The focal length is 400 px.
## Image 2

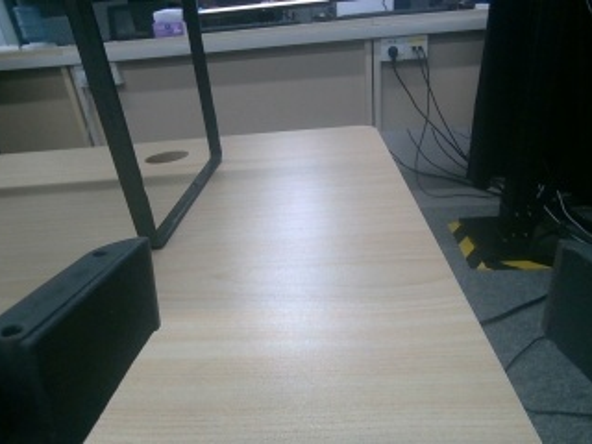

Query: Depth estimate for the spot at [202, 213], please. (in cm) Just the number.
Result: 36.6
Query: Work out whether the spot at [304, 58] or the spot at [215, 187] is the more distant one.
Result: spot at [304, 58]
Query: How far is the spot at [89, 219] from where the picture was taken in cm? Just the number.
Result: 38.3
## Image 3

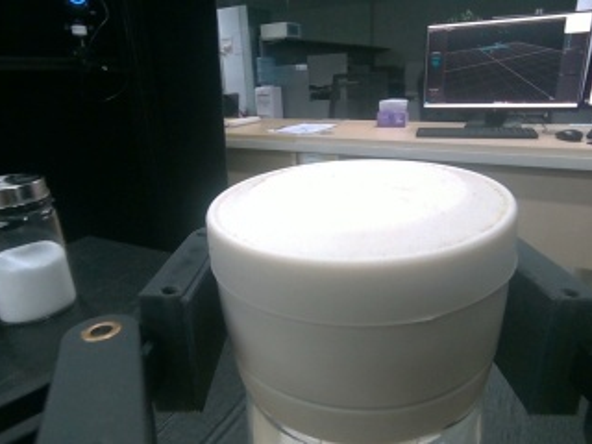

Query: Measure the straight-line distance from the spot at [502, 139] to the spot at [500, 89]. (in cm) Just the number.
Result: 36.4
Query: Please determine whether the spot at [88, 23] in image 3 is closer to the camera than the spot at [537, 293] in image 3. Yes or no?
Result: No
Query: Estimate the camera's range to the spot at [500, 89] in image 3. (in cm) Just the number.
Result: 165.7
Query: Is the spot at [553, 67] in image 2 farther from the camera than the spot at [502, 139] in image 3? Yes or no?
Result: No
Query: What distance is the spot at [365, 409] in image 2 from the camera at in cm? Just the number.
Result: 16.2
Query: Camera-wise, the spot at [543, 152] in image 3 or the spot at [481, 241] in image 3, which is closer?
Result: spot at [481, 241] in image 3
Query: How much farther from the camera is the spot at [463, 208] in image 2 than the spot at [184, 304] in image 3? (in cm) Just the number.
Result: 138.9
